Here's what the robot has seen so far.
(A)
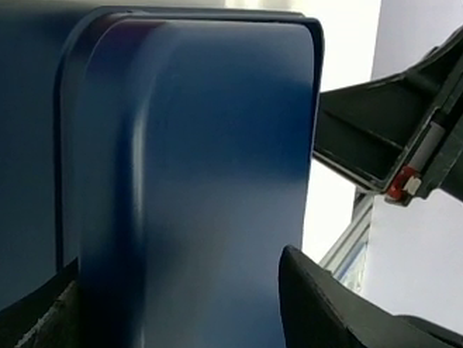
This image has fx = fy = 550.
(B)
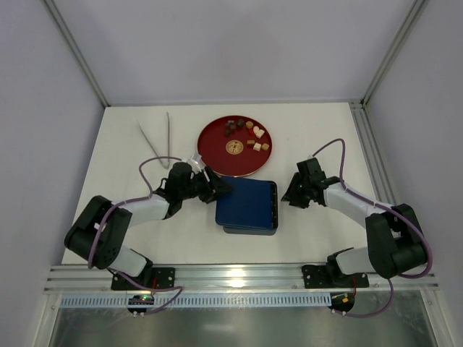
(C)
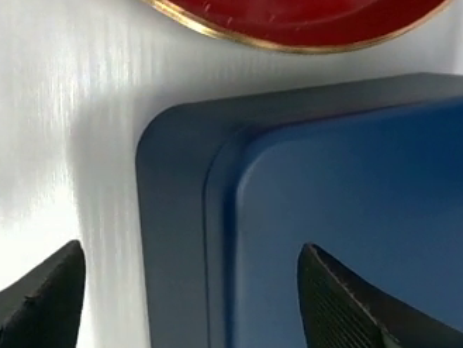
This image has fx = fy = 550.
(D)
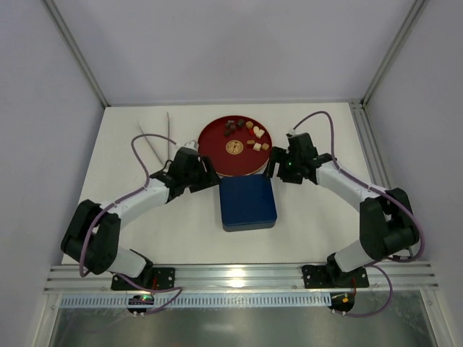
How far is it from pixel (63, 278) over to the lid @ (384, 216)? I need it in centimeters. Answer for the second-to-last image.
11 cm.

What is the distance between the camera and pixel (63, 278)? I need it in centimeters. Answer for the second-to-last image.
12 cm.

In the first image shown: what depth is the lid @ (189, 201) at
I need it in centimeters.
14 cm.

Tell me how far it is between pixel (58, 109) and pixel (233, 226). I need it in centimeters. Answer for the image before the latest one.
8 cm.

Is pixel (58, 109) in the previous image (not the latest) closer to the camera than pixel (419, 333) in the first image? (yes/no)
No.

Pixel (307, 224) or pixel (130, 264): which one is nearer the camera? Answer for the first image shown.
Pixel (130, 264).

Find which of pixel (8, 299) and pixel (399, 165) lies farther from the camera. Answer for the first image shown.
Pixel (399, 165).

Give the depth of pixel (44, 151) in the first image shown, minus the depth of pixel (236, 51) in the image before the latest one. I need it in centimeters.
-9 cm.

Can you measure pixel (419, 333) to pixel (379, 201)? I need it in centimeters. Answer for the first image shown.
74 cm.

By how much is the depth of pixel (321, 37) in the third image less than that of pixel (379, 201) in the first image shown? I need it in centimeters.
58 cm.

